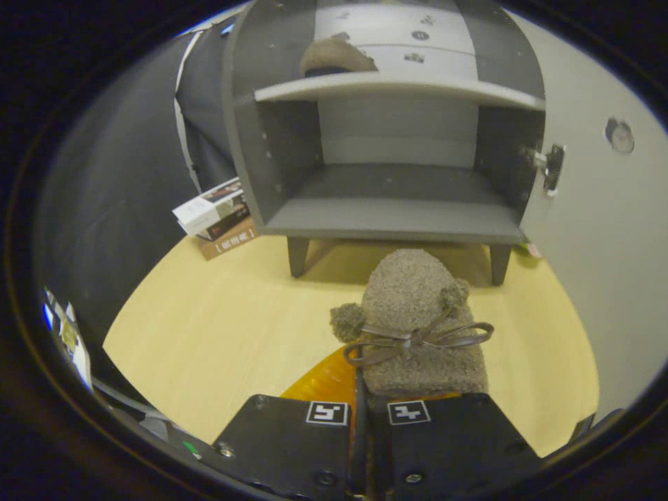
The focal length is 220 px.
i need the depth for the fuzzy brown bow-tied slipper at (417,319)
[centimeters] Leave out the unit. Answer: 12.0
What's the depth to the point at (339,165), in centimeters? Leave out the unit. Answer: 45.9
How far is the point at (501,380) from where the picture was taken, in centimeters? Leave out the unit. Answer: 16.6
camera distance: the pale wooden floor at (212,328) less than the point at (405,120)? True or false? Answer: true
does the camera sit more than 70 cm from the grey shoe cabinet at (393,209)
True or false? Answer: false
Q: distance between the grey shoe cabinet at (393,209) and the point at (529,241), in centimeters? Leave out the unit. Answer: 19.7
